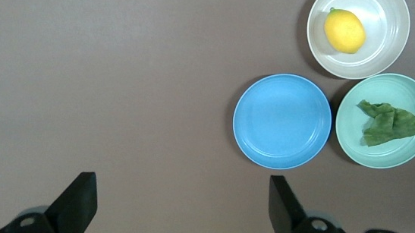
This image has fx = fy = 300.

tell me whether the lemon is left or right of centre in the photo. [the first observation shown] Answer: Right
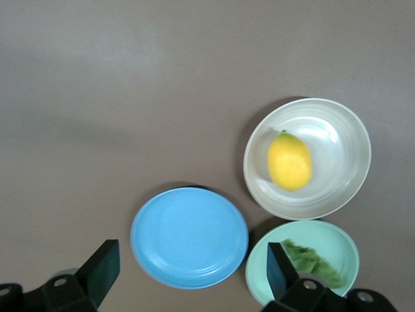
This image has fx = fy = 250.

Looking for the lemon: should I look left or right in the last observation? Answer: Right
